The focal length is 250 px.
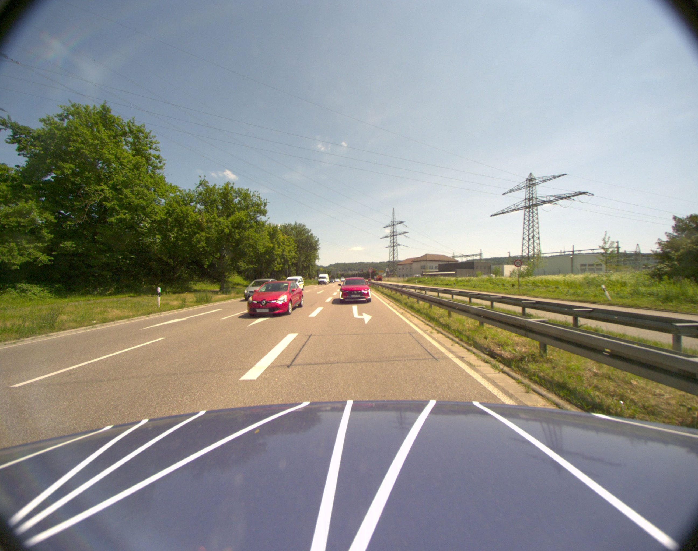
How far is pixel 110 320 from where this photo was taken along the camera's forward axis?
32.1 ft

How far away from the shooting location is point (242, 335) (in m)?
7.37

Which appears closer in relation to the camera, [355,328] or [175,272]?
[355,328]

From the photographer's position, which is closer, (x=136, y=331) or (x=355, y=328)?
(x=355, y=328)

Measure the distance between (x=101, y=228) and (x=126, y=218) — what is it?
5.36ft

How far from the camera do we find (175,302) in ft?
50.6

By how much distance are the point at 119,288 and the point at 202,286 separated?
11.5 m

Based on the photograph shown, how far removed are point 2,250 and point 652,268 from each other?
1708 inches

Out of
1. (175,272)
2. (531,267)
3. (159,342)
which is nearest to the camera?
(159,342)

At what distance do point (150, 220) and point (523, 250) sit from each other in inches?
2505

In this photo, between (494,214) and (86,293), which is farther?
(494,214)

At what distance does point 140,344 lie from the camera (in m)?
6.62

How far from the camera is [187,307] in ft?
46.4

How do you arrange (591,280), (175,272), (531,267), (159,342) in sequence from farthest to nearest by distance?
(531,267)
(175,272)
(591,280)
(159,342)

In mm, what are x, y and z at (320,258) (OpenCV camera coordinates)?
(-9088, -5902, 73853)

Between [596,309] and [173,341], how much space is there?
19.5 m

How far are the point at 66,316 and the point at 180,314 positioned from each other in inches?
149

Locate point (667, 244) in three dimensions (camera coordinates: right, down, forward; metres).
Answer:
(25.80, -2.70, 19.92)

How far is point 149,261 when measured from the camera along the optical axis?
1169 inches

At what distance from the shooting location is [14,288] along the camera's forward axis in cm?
1457

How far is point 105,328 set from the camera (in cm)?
920

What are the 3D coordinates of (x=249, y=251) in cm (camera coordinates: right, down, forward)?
(-1099, -288, 2668)

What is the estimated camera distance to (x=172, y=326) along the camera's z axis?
30.3 feet
